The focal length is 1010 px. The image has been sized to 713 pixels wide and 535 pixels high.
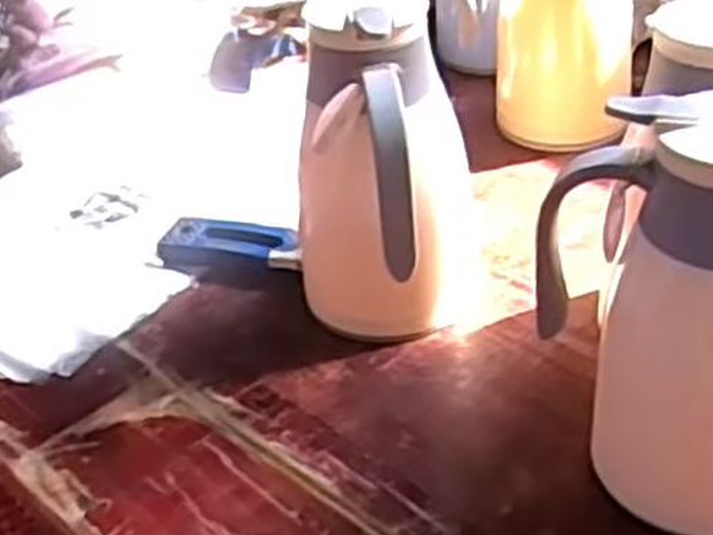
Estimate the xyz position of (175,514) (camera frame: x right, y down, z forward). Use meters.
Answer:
(-0.114, 0.156, 0.653)

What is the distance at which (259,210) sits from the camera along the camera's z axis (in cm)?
94.1

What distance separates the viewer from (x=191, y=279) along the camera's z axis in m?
0.85

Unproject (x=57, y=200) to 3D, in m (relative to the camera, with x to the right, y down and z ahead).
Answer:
(-0.283, -0.064, 0.978)

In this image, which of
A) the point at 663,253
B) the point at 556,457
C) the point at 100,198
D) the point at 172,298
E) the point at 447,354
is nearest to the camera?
the point at 663,253

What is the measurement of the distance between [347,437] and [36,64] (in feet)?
1.95

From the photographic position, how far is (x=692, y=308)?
54.6 centimetres

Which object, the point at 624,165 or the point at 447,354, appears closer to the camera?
the point at 624,165

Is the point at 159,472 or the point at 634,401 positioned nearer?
the point at 634,401

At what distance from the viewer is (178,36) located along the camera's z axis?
118.9cm

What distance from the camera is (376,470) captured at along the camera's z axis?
2.189 feet

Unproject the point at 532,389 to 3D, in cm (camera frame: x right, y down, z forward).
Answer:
(12.5, 8.6, 70.7)

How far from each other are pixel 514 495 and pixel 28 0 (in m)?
0.79

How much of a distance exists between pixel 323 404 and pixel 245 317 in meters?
0.13

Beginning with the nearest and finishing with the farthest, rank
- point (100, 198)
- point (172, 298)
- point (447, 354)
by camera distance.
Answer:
1. point (447, 354)
2. point (172, 298)
3. point (100, 198)

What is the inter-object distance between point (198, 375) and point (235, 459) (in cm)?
9.4

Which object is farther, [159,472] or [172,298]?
[172,298]

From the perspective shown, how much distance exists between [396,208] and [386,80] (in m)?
0.09

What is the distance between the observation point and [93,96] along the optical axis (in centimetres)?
108.1

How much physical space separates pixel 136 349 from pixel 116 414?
6.5cm

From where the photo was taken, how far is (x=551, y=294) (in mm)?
595

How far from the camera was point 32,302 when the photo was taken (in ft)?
2.78

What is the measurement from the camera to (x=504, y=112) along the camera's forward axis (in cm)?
101.3
